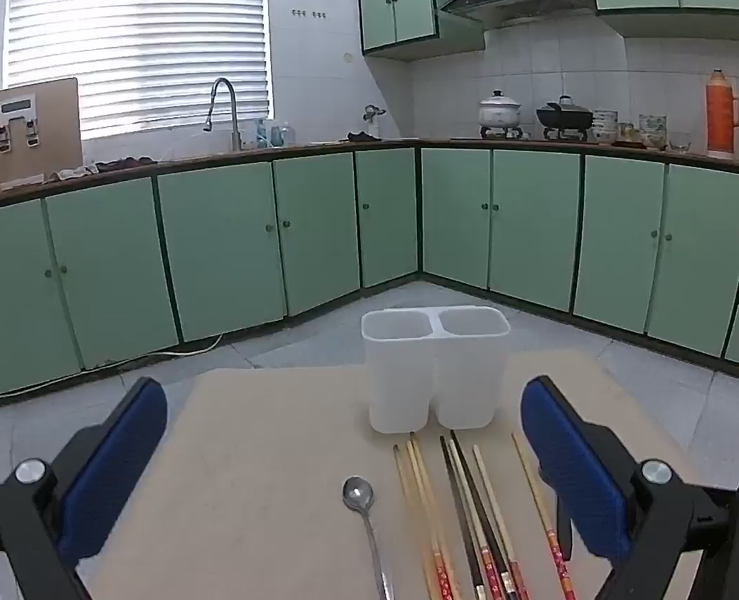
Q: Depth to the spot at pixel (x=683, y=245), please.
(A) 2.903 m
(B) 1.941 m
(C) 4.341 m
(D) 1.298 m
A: D
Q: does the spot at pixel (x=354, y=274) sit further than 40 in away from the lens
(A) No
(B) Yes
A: B
